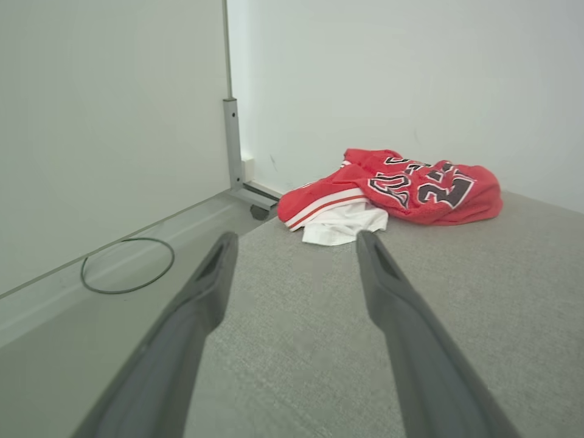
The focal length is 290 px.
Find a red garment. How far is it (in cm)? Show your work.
Location: (446, 193)
Endpoints: (292, 190), (498, 183)
Span in pixels = √((498 − 292)² + (190 − 183)²) = 206 px
Actual span ≈ 25.2 cm
Distance from the camera = focal length × actual span ÷ span in pixels = 290 × 25.2 ÷ 206 = 35.5 cm
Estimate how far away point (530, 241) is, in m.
0.330
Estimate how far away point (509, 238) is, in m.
0.333
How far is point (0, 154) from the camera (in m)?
0.495
